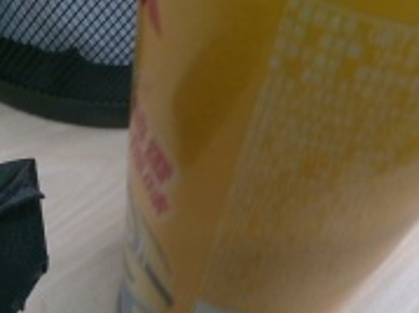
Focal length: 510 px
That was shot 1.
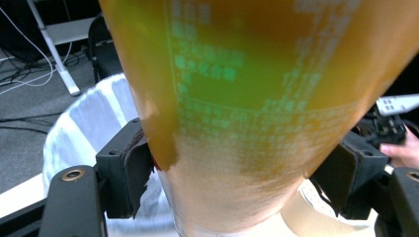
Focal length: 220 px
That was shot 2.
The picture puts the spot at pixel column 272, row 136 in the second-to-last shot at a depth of 7.7 centimetres.
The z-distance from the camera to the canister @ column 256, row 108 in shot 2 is 4.2 centimetres.
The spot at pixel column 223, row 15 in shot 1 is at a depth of 6.8 centimetres.
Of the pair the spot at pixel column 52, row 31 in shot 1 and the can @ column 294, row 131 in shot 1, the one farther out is the spot at pixel column 52, row 31 in shot 1.
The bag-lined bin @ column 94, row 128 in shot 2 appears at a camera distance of 28.6 centimetres.
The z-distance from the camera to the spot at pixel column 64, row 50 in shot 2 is 183.0 centimetres.
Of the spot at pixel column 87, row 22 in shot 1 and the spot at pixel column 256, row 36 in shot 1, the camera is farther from the spot at pixel column 87, row 22 in shot 1.
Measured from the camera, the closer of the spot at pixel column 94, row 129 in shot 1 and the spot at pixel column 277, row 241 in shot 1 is the spot at pixel column 277, row 241 in shot 1.
